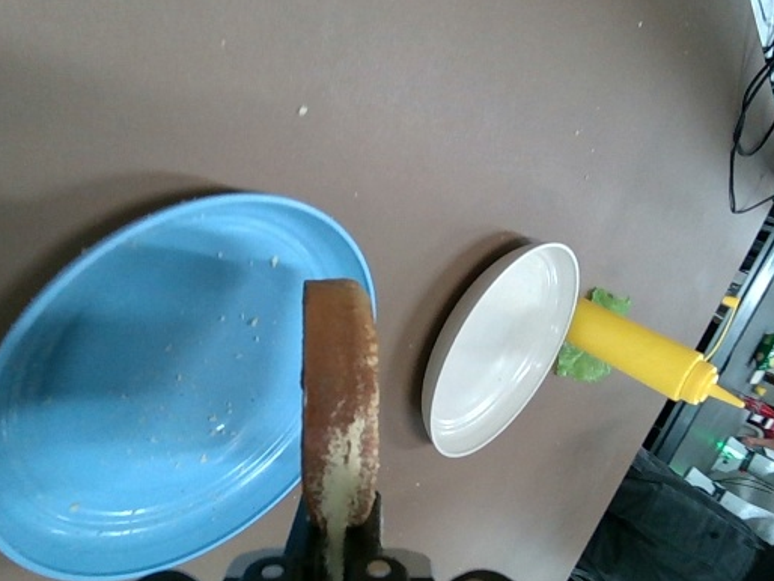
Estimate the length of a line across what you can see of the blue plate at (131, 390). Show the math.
Real span ≈ 19.1 cm
Edges: (69, 580), (249, 194)
Apparent span = sqrt((249 - 69)^2 + (580 - 194)^2) = 426 px
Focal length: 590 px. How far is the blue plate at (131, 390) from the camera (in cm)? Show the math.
Depth = focal length * real span / apparent span = 590 * 19.1 / 426 = 26.5 cm
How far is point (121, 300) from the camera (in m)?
0.234
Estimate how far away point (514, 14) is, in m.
0.345
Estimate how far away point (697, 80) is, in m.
0.584
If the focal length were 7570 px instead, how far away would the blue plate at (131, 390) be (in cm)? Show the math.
Depth = focal length * real span / apparent span = 7570 * 19.1 / 426 = 339.4 cm
